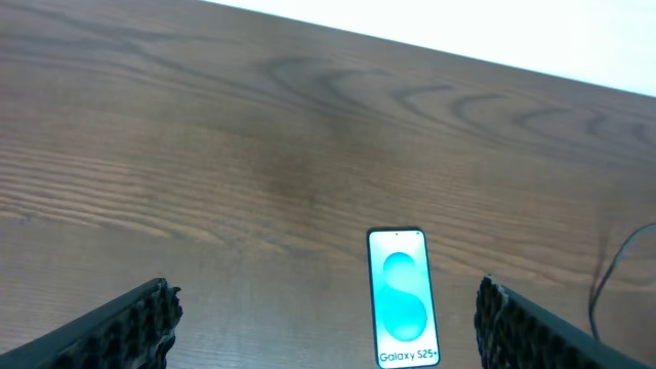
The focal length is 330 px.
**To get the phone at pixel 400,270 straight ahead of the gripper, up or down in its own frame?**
Down.

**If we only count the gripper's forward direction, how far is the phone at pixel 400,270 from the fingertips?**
0.249 m.

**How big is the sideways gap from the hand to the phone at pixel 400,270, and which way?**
Right 0.085 m.

